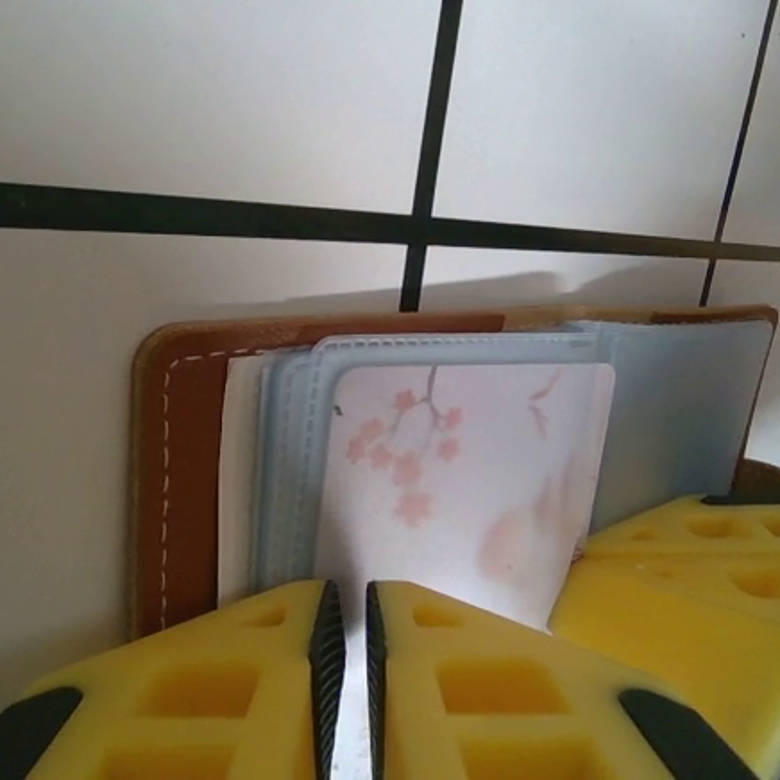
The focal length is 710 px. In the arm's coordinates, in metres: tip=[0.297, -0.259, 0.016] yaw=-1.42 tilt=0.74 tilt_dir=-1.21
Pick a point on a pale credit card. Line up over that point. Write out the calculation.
Pale credit card: at (476, 467)
Going straight down, the gripper lands at: (334, 601)
Gap right in the picture ≈ 0.025 m
Gap up in the picture ≈ 0.012 m
Picture right, in the arm's axes = (cos(yaw), sin(yaw)) = (cos(-1.42), sin(-1.42)) = (0.150, -0.989)
Picture up, in the arm's axes = (-sin(yaw), cos(yaw)) = (0.989, 0.150)
Move = gap right * picture right + gap up * picture up = 0.025 * (0.150, -0.989) + 0.012 * (0.989, 0.150) = (0.016, -0.023) m
New position = tip + move = (0.297, -0.259) + (0.016, -0.023) = (0.313, -0.282) m
Distance to move = sqrt(0.016^2 + (-0.023)^2) = 0.028 m
Lined up already (within 0.02 m)? 0.028 >= 0.02, so no
